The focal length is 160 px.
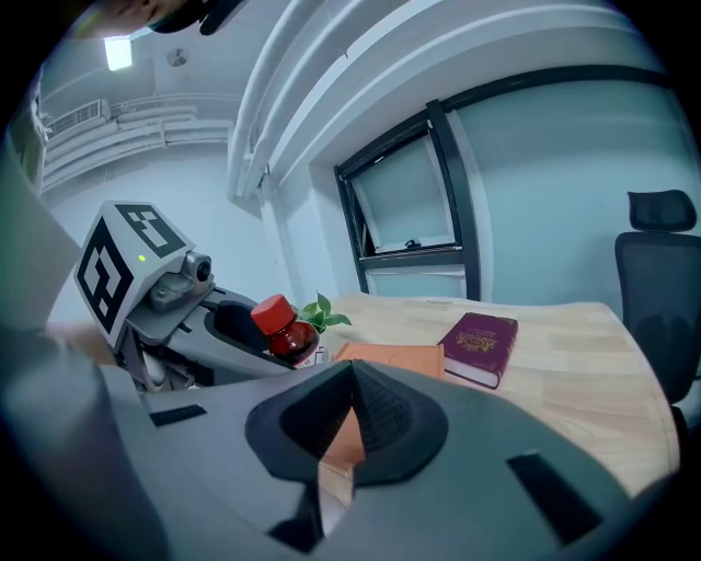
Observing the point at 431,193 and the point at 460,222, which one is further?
the point at 431,193

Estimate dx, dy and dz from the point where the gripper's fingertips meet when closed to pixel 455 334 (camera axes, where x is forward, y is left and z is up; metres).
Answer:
(0.277, -0.278, -0.098)

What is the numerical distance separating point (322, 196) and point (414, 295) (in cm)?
107.2

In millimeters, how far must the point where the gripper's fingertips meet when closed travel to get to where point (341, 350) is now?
318

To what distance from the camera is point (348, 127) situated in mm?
813

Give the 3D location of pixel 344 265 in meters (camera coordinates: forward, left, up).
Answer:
(1.391, 0.067, 0.100)

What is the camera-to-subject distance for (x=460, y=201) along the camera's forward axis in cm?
73.1

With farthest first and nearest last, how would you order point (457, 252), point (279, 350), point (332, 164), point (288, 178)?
point (288, 178) > point (332, 164) > point (457, 252) > point (279, 350)

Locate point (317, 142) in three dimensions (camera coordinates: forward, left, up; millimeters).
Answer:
(1017, 262, 1001)

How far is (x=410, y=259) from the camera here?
1099 millimetres

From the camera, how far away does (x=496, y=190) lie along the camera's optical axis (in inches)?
25.31

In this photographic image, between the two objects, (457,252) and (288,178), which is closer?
(457,252)

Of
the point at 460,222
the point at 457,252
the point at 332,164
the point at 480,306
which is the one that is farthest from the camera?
the point at 332,164

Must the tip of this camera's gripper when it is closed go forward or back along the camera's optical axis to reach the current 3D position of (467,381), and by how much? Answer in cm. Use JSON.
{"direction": "forward", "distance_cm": 17.4}

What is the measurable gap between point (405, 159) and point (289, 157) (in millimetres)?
1021

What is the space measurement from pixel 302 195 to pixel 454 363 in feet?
5.020

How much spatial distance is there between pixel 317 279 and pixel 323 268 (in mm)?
191

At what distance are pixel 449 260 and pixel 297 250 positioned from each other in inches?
56.53

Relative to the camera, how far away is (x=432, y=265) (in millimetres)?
1037

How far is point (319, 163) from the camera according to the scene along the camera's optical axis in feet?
3.920

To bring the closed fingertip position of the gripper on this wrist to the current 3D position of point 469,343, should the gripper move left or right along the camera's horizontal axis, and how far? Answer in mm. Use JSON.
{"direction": "right", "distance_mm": 288}

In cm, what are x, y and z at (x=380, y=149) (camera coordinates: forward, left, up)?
(96.3, -19.4, 88.0)

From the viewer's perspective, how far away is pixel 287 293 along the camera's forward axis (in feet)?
5.800

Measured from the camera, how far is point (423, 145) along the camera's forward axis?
0.874 metres

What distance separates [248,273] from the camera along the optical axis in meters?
1.781

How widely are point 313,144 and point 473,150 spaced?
42.89 inches
